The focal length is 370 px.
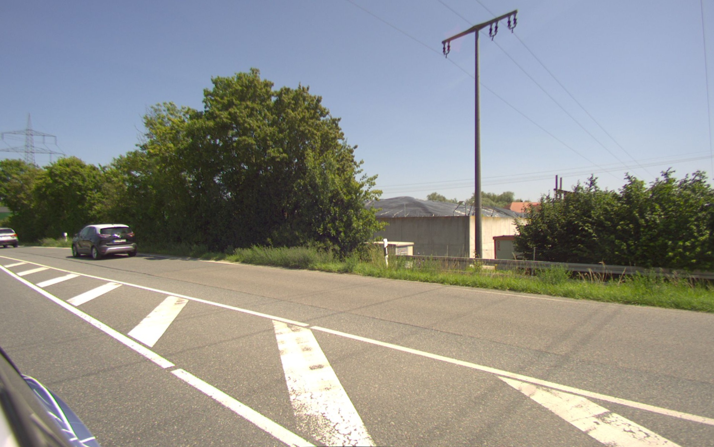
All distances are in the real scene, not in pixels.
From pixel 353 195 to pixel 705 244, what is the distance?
12039mm

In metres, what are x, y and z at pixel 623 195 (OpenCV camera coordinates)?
(10.57, -0.99, 14.39)

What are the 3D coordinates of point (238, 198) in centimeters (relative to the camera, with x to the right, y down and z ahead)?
(-556, -114, 1831)

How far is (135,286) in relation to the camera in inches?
383

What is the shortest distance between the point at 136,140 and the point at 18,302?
18.6 m

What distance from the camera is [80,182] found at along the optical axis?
2971cm

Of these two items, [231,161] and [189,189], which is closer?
[231,161]

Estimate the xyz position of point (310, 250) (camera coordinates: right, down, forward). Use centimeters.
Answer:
(-162, 106, 1460)

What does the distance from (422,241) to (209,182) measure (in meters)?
15.4

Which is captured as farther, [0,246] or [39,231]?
[39,231]

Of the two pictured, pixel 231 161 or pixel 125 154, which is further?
pixel 125 154

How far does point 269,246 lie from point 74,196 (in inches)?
923

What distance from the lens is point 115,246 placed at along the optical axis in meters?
16.3

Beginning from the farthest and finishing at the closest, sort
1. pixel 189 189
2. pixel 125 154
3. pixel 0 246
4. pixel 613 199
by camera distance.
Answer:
pixel 0 246, pixel 125 154, pixel 189 189, pixel 613 199

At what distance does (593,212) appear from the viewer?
50.1 ft

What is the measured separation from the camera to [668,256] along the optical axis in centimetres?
1319

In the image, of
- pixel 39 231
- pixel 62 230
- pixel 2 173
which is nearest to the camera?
pixel 62 230

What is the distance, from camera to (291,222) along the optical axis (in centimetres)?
1576

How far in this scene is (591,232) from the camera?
14537 mm

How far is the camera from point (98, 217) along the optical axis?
29.6 meters

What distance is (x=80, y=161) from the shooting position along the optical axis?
2983cm

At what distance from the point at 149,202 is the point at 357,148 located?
15206 mm

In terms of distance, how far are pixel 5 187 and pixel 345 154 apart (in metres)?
39.8
